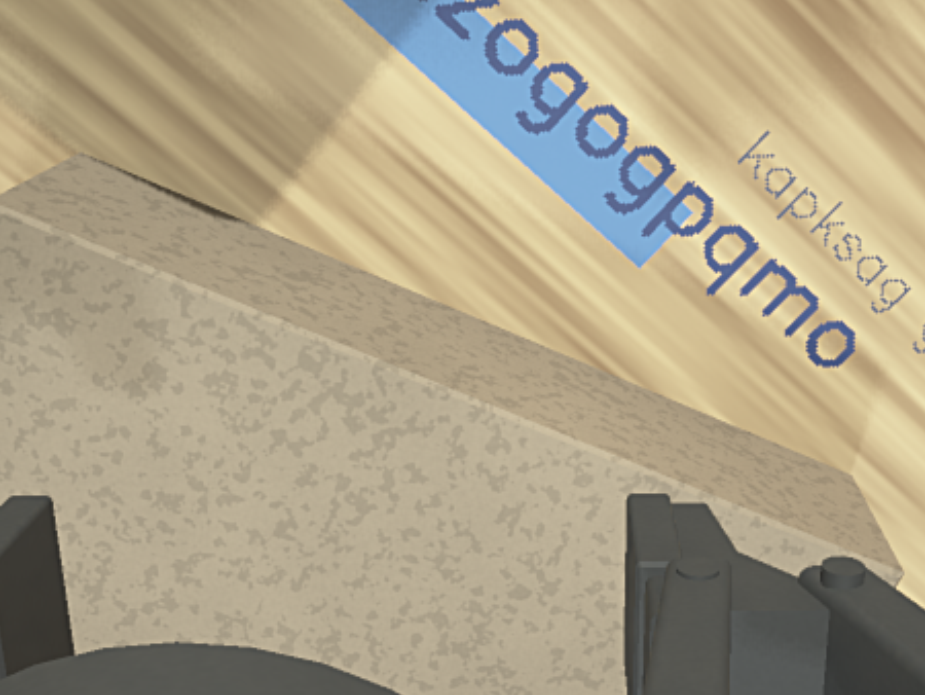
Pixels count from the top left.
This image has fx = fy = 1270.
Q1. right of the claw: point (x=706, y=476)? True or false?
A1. true

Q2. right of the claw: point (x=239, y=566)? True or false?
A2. false

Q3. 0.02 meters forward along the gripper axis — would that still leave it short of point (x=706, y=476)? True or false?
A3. true

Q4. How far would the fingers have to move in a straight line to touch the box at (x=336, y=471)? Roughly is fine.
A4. about 4 centimeters

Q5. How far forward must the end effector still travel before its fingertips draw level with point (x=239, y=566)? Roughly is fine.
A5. about 4 centimeters

